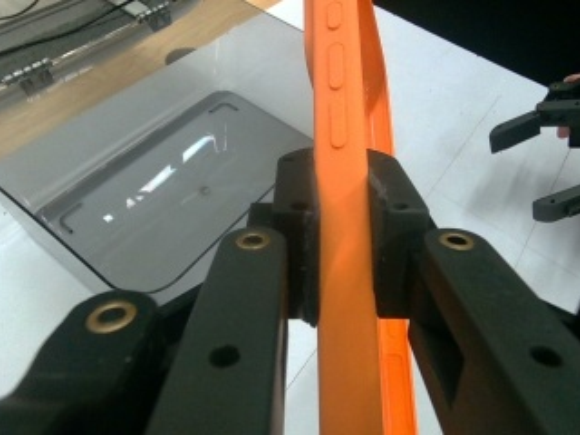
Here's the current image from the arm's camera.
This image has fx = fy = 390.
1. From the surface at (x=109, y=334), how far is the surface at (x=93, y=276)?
About 150 millimeters, straight-line.
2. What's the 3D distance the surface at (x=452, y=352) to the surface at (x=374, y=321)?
Around 17 millimeters, point to point.
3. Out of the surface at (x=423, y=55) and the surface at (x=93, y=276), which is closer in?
Going with the surface at (x=93, y=276).
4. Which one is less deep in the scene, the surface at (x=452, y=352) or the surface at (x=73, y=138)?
The surface at (x=452, y=352) is closer.
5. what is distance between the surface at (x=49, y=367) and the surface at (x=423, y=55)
Approximately 516 millimeters.
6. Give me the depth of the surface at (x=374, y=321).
Roughly 82 millimeters.
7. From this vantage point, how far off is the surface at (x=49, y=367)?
53 millimeters from the camera.
